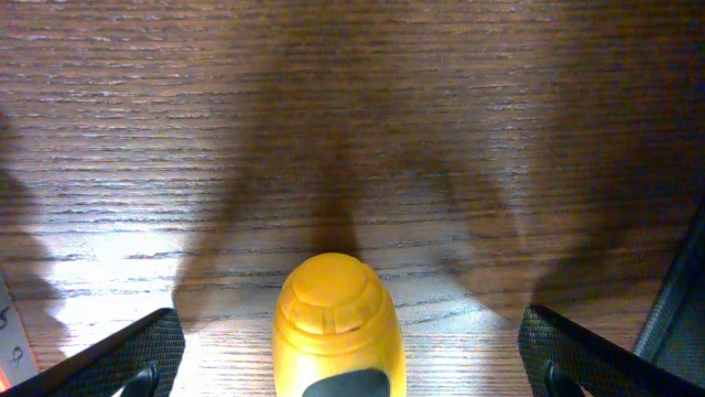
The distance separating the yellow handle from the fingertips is 3 centimetres.
